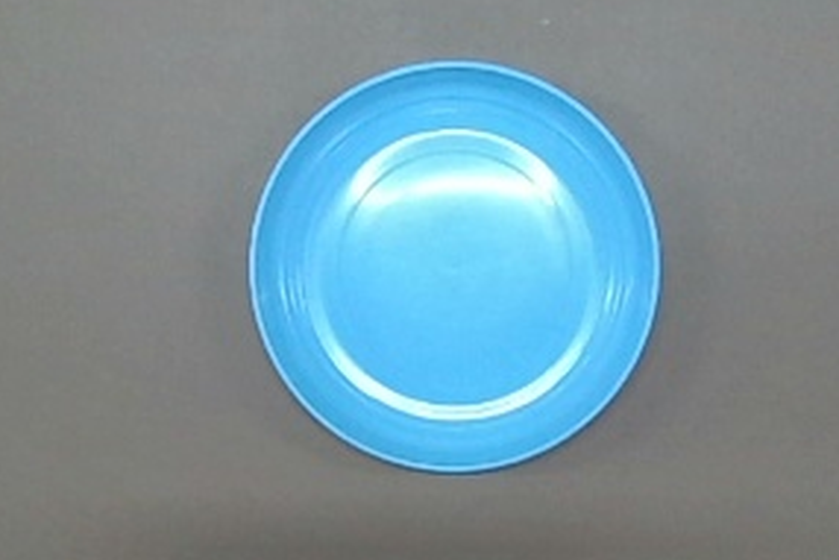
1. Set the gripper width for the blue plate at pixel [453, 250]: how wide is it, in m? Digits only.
0.195
